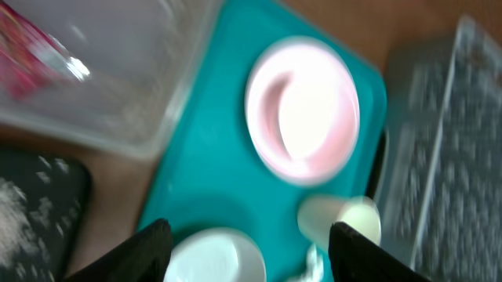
How far is the red snack wrapper from the fingertips along the camera's axes (x right, y down, z forward)? Express x, y, z in millimetres as the signed offset from the fingertips to it.
(-195, -106, 135)
how far away is the white cup from the gripper's fingertips in x, y and z? use millimetres and camera axes x right, y down, z forward, measuring from the fingertips.
(92, 50, 216)
